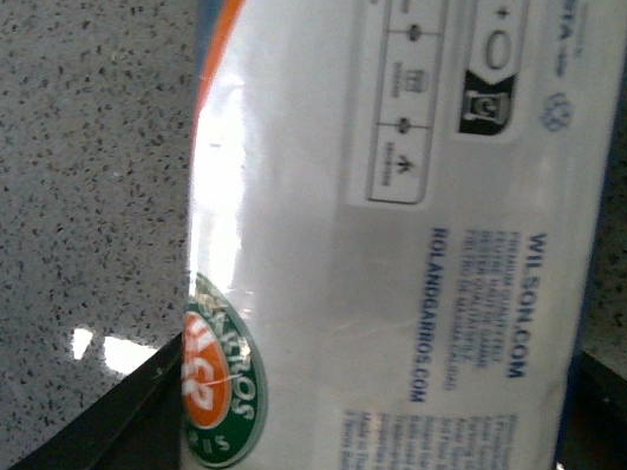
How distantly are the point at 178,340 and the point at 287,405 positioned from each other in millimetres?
31

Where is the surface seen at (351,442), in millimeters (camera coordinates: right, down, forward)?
(5, 29, 65)

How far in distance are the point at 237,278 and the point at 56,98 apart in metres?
0.13

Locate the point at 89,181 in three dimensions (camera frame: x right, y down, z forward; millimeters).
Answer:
(-75, -18, 159)

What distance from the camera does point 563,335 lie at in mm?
65

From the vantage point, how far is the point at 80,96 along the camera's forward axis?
156mm

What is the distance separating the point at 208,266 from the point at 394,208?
0.100 feet

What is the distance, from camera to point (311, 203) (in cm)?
6.7

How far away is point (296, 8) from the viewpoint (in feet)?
0.21

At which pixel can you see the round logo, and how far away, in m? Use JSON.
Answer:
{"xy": [224, 386], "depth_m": 0.073}

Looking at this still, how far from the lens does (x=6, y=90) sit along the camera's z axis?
16.6 centimetres

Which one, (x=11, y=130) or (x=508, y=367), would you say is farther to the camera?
(x=11, y=130)

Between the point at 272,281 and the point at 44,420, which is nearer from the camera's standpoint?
the point at 272,281

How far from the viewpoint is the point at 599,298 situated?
11.5 cm

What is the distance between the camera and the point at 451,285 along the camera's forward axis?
64 millimetres

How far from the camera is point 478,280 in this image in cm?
6.4

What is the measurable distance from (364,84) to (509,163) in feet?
0.07
